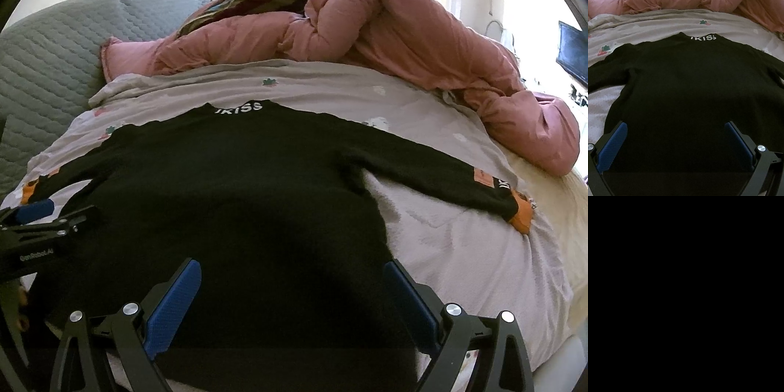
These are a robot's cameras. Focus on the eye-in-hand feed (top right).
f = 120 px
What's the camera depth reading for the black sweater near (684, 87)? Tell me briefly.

Estimated at 21.4 cm.

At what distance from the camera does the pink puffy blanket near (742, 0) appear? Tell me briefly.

That's 43.5 cm.

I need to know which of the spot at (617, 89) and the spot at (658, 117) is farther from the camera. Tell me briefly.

The spot at (617, 89), by depth.

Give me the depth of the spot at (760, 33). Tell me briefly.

The camera is 46.6 cm from the spot at (760, 33).

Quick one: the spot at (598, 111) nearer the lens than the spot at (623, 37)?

Yes

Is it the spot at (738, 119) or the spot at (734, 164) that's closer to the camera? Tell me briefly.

The spot at (734, 164) is the nearer one.

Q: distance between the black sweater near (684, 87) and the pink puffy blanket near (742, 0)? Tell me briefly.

It's about 64.9 cm.

